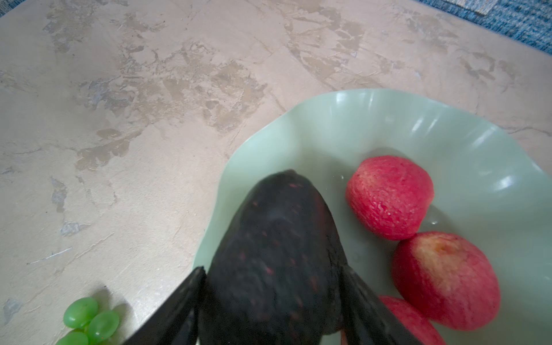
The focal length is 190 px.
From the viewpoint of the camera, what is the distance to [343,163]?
6.79 inches

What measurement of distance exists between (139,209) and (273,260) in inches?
6.76

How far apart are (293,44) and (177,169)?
203 millimetres

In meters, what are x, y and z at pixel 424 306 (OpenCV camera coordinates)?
(0.093, 0.078, 0.118)

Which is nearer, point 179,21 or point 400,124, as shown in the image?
point 400,124

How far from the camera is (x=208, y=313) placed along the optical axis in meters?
0.077

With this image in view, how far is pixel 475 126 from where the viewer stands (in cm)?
13.2

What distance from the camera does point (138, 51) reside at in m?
0.260

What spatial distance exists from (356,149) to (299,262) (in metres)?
0.117

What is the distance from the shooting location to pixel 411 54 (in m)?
0.237

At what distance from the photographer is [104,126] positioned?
22.4 cm

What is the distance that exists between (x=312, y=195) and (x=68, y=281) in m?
0.228

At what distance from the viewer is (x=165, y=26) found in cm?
27.4

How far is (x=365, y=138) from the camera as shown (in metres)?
0.160

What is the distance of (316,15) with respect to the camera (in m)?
0.267

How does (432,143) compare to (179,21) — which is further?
(179,21)

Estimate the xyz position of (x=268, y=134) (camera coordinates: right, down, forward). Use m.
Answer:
(-0.003, -0.024, 0.139)

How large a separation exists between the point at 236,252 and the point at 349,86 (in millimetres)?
216

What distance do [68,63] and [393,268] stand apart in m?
0.430

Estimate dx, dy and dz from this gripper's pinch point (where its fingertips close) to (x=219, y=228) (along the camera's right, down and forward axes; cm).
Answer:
(-3.2, -1.7, 2.6)

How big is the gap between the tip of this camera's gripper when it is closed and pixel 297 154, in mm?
90

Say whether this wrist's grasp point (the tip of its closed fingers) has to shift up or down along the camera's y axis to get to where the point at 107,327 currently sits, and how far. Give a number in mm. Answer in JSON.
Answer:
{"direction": "down", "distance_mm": 64}

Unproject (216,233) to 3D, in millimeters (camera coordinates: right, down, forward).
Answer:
(-35, 36, 119)

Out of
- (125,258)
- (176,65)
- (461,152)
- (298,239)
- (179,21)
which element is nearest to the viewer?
(298,239)

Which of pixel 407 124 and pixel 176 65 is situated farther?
pixel 176 65

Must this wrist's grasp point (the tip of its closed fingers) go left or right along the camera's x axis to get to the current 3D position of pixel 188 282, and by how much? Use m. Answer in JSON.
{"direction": "left", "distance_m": 0.034}

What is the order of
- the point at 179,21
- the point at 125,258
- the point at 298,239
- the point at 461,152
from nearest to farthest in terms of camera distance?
the point at 298,239, the point at 461,152, the point at 125,258, the point at 179,21
